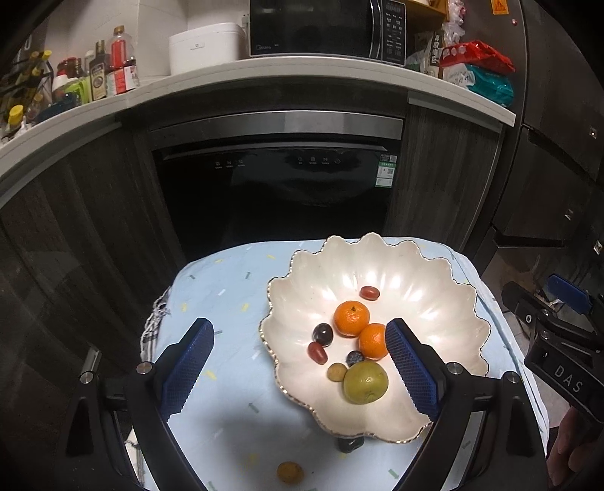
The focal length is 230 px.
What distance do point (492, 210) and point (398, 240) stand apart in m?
0.398

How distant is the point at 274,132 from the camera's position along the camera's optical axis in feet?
1.412

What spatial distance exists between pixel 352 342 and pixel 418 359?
215mm

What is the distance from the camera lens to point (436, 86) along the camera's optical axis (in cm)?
31.2

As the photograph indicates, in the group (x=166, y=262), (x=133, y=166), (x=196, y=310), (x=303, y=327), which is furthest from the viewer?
(x=166, y=262)

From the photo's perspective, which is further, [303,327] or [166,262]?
[166,262]

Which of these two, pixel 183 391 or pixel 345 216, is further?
pixel 345 216

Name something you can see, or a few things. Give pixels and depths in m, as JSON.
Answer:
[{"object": "green fruit", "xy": [364, 382], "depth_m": 0.198}, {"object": "cloth-covered table", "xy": [227, 287], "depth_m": 0.350}, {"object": "dark fruit", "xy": [350, 445], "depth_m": 0.172}, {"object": "dark plum", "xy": [322, 333], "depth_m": 0.265}, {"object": "white scalloped bowl", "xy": [433, 287], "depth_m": 0.300}, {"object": "small yellowish fruit", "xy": [336, 371], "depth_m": 0.235}]

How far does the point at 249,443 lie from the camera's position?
18.4cm

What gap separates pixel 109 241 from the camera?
1.198 ft

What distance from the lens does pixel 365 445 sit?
181 mm

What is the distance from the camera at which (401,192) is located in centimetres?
52.8

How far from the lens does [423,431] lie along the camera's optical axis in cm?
18.2

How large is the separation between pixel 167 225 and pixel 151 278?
156 mm

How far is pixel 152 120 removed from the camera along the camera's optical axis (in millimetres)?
378

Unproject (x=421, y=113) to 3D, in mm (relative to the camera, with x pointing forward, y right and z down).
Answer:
(386, 269, -317)

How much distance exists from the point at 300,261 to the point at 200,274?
18.1 cm

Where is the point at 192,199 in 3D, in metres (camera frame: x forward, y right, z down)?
(0.532, -0.271, -0.147)
